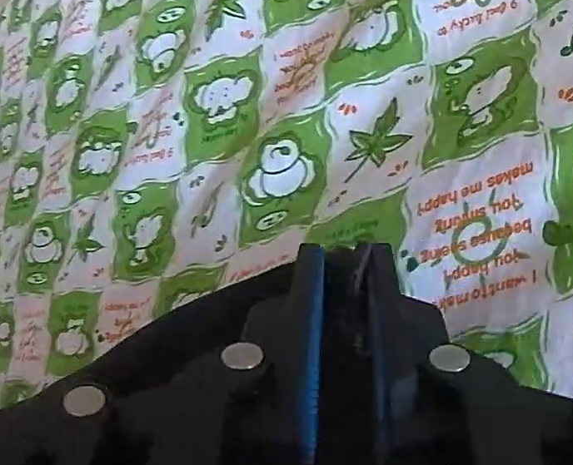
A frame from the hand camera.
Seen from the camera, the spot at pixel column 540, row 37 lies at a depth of 135 mm.
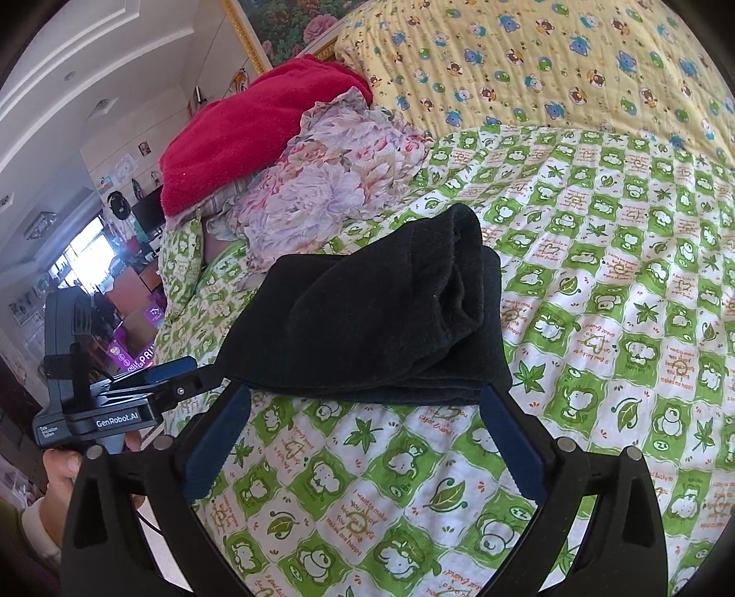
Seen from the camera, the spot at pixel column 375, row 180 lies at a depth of 468 mm.
